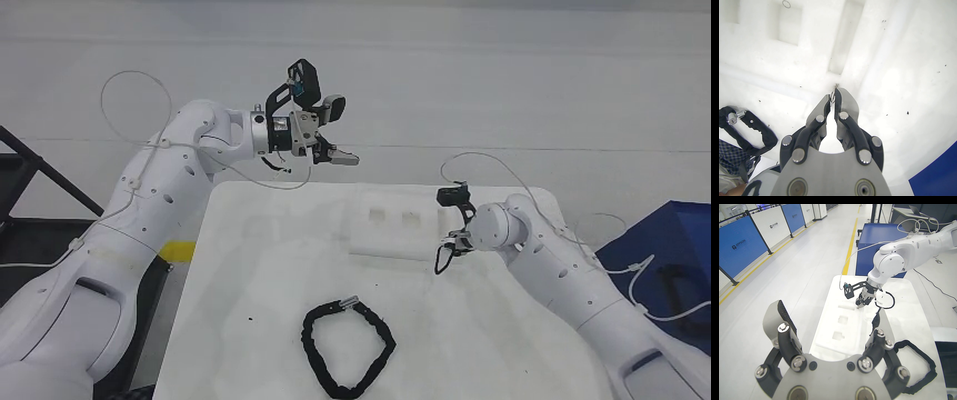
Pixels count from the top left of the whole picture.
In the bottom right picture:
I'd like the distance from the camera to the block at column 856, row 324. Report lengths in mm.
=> 457 millimetres
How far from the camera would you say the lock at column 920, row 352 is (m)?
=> 0.355 metres
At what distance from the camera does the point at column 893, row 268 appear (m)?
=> 0.282 metres
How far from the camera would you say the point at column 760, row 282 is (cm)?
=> 189.1 centimetres
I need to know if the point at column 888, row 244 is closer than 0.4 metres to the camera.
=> yes
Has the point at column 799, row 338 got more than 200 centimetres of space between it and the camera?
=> no
